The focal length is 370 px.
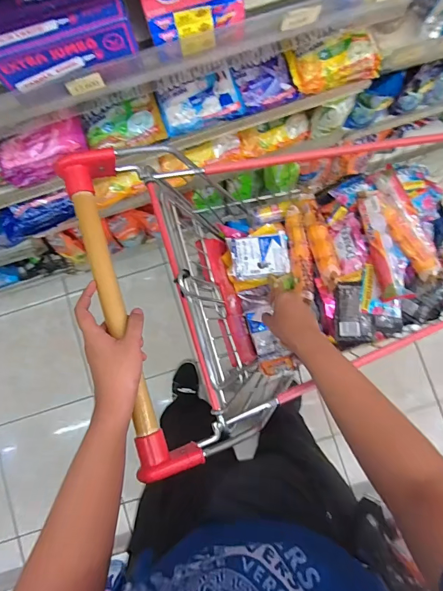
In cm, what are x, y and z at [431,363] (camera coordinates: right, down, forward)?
(78.5, 25.4, 137.6)

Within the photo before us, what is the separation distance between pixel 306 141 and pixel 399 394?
982 mm

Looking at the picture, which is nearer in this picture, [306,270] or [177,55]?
[177,55]

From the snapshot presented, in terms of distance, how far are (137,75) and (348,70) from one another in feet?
1.426

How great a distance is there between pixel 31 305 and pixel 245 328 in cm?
111.0

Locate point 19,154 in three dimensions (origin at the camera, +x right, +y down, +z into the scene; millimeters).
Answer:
(-388, -271, 710)

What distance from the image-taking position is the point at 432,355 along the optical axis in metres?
1.372

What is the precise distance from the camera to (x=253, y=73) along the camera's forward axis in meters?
0.760

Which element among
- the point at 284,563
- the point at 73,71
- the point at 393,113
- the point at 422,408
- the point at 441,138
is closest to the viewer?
the point at 284,563

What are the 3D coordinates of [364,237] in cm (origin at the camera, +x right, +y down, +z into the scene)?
(27.2, -11.1, 69.9)

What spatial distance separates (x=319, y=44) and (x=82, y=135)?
50.8cm

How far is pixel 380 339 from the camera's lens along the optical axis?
0.664m

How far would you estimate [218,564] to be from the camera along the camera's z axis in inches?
12.60

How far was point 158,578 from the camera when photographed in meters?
0.342

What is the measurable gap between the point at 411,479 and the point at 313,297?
41.9 centimetres

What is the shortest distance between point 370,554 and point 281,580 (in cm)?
19.6

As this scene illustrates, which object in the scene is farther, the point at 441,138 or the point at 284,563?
the point at 441,138

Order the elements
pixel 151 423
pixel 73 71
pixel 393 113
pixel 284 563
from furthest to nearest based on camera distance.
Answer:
pixel 393 113 > pixel 73 71 > pixel 151 423 > pixel 284 563

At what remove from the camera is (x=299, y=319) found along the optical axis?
1.757ft

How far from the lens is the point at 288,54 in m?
0.739

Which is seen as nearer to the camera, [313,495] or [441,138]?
[313,495]

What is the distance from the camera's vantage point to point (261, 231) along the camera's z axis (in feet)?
2.548

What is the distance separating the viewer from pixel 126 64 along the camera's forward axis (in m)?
0.543
